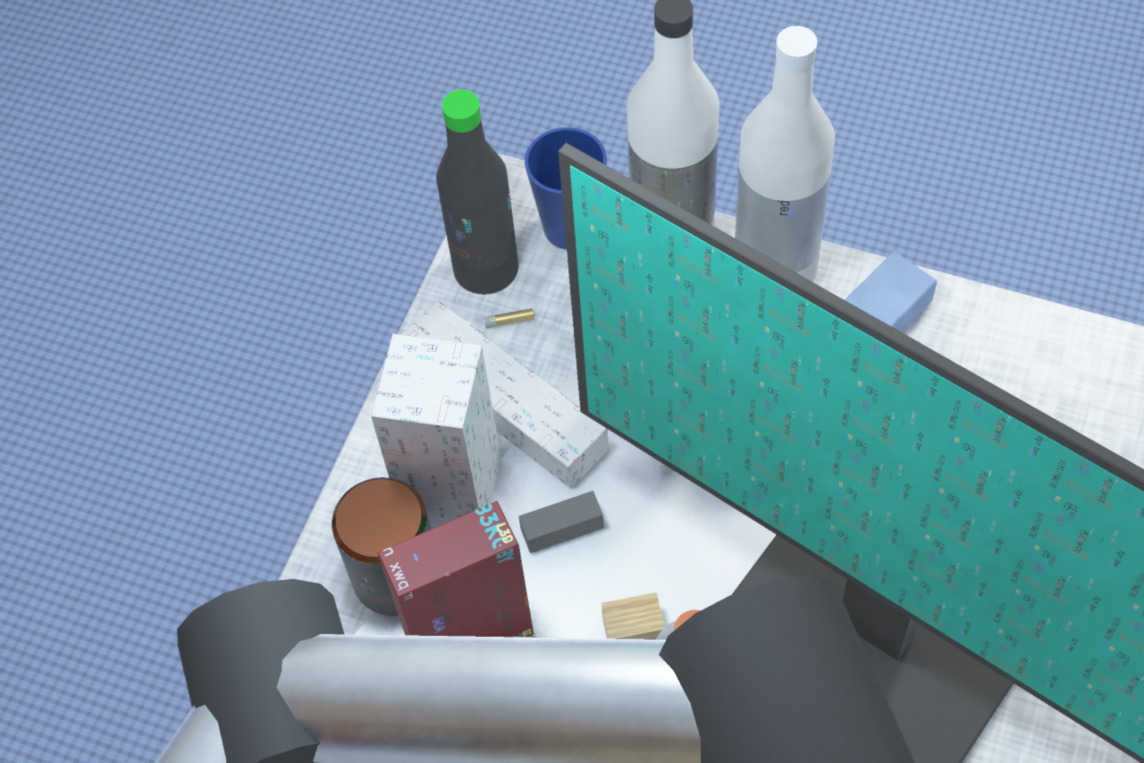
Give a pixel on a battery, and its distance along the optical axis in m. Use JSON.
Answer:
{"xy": [508, 318], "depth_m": 1.562}

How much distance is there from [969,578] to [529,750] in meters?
0.40

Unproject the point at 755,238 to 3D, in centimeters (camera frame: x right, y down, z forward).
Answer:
(15.6, -12.2, 149.9)

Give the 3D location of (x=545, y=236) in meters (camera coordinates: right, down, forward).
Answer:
(-0.024, -0.133, 1.616)

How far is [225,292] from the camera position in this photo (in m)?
2.54

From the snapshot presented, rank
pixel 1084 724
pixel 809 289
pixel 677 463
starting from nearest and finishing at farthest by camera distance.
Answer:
1. pixel 809 289
2. pixel 1084 724
3. pixel 677 463

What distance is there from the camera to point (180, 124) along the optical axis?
8.843 ft

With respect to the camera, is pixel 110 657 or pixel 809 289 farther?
pixel 110 657

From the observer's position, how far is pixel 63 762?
2.19m

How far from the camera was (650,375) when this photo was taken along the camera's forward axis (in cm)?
125.7

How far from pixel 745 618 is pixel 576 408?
0.64m

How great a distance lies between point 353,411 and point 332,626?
1391mm

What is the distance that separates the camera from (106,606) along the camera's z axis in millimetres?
2294

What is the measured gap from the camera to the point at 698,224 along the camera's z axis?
41.98 inches

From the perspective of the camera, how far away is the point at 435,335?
4.986ft

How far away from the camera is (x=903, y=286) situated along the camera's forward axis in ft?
5.03

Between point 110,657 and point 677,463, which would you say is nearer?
point 677,463

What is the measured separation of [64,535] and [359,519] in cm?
112.2
